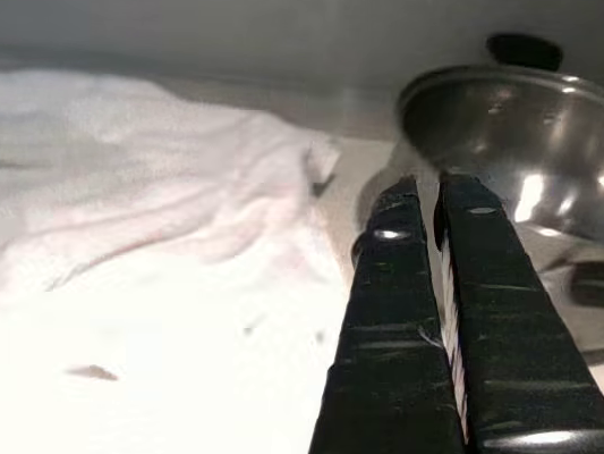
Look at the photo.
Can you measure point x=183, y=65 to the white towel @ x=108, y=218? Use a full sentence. Measured in 3D, the distance from point x=183, y=65 to the white towel @ x=108, y=218 is 22 cm.
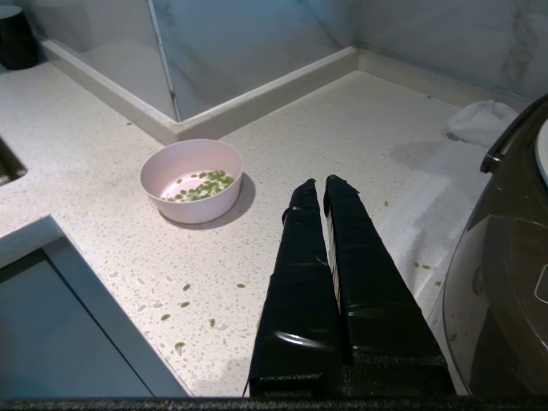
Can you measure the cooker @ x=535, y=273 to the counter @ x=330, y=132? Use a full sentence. Measured in 3D, the distance from the cooker @ x=535, y=273 to the counter @ x=330, y=132 is 45 cm.
